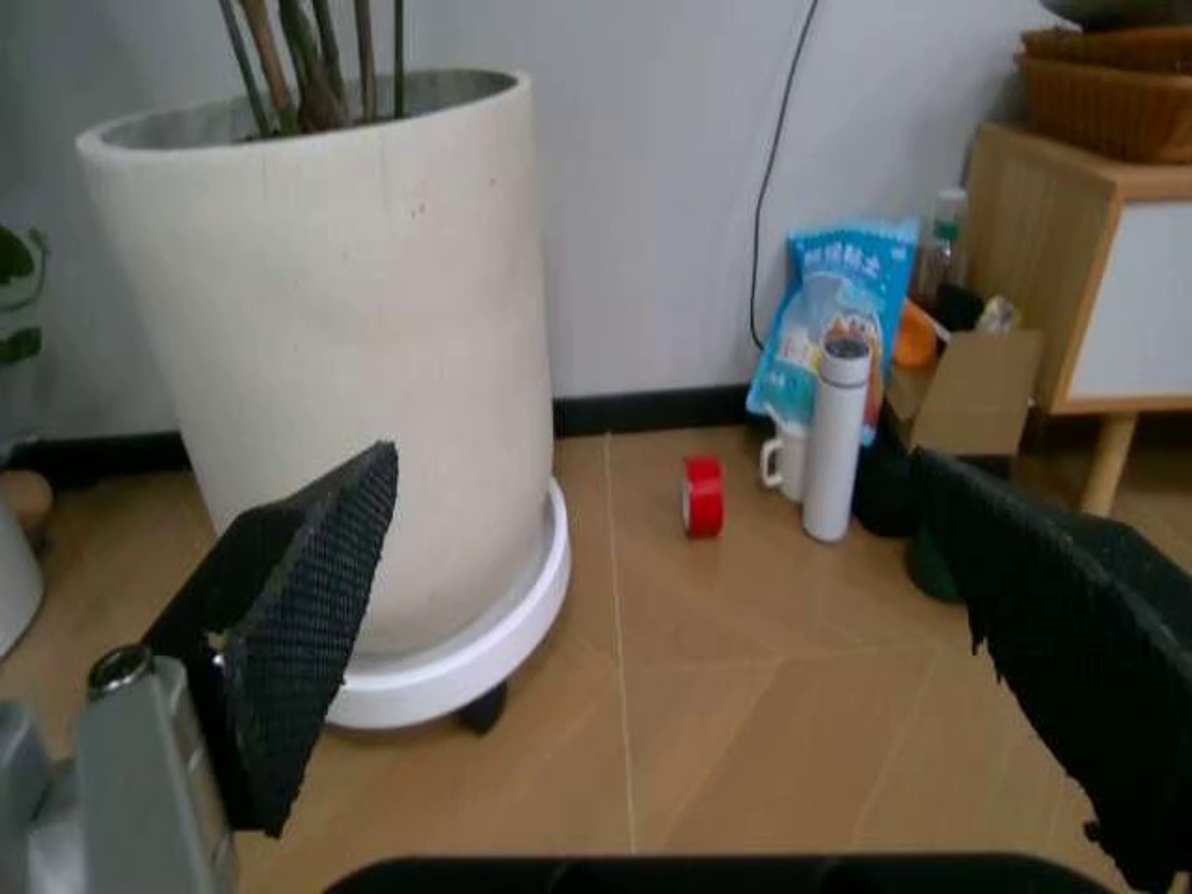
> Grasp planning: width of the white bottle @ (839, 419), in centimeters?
6.4 centimeters
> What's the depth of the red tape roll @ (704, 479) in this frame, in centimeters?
88.0 centimeters
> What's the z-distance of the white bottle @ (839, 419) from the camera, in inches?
32.3 inches
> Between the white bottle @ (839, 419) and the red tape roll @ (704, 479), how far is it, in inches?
7.6 inches
